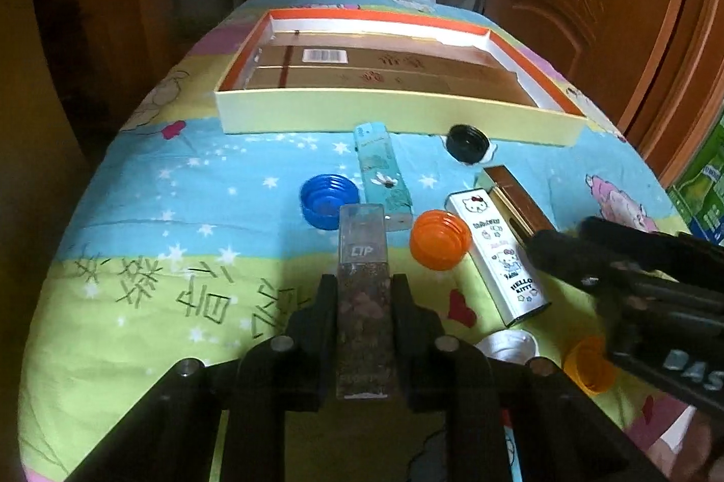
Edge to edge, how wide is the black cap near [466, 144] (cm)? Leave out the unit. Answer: 2.8
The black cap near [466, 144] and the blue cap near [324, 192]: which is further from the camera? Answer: black cap
